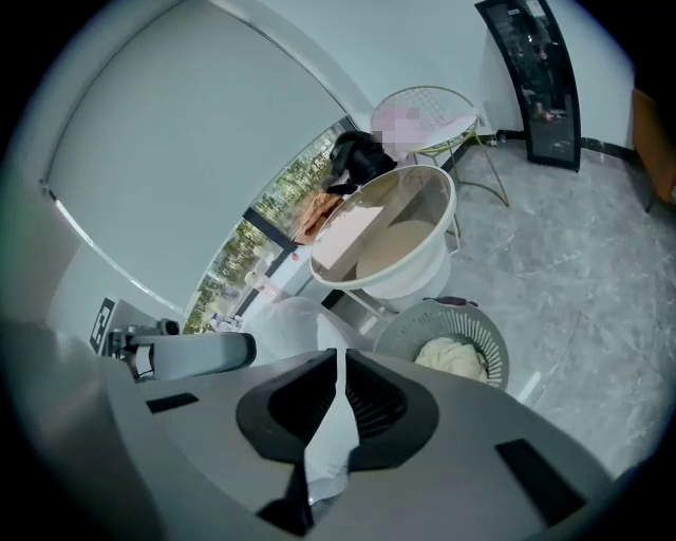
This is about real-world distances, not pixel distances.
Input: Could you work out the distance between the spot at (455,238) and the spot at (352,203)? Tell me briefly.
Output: Just about 595 millimetres.
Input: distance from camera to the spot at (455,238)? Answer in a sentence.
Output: Its depth is about 738 millimetres.
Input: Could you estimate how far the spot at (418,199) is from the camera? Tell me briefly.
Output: Close to 636 millimetres.
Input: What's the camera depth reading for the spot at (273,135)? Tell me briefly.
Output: Approximately 693 millimetres.
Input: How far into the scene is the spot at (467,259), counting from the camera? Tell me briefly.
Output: 643 millimetres from the camera.
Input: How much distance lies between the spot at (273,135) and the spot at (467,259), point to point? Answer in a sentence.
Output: It's about 1220 millimetres.
